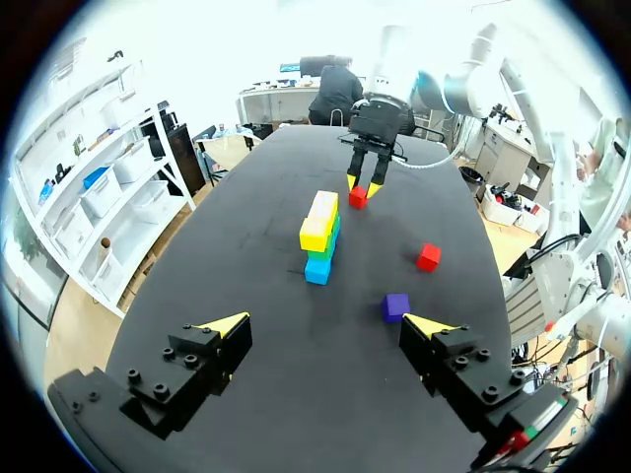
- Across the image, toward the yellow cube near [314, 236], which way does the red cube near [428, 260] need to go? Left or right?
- left
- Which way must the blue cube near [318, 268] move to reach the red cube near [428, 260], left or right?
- right
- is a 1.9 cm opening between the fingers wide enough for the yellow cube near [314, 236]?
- no
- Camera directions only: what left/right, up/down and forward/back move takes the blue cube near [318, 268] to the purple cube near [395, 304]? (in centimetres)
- right 10.0 cm, down 4.4 cm, back 3.8 cm
